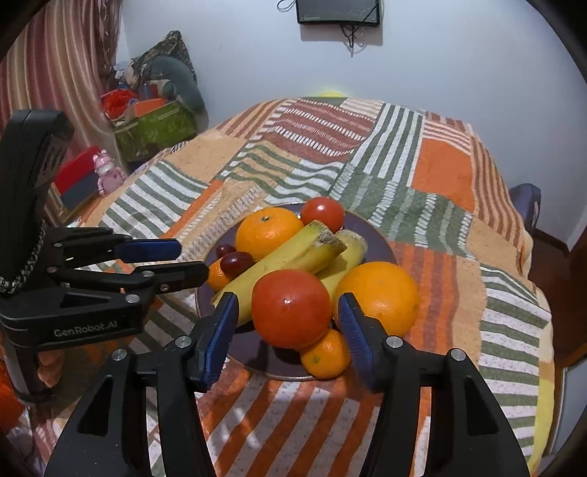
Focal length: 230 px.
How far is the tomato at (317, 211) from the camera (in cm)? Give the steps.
Actual span ≈ 4.2 cm
Edge pixels: (302, 207), (343, 218)
Apparent span = sqrt((343 - 302)^2 + (218 - 207)^2) = 42 px
Distance from the camera = focal length * actual span / apparent span = 230 * 4.2 / 42 = 23.0 cm
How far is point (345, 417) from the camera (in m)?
0.12
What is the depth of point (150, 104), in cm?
101.3
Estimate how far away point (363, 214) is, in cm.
27.7
